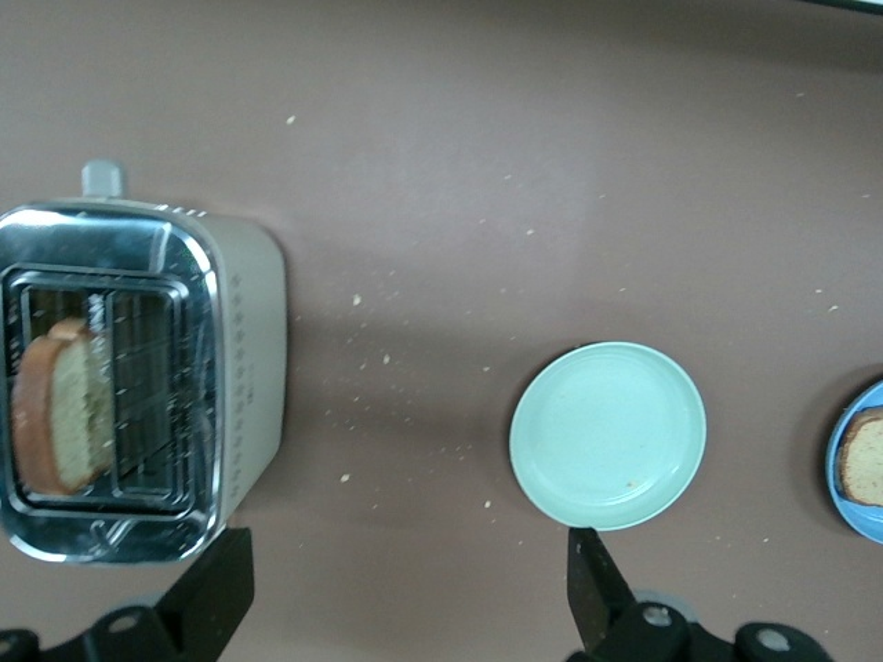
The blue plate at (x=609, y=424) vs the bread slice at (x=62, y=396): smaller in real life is the bread slice.
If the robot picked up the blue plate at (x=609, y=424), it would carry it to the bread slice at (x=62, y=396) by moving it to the left in the frame.
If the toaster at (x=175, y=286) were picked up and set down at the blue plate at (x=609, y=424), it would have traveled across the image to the right.
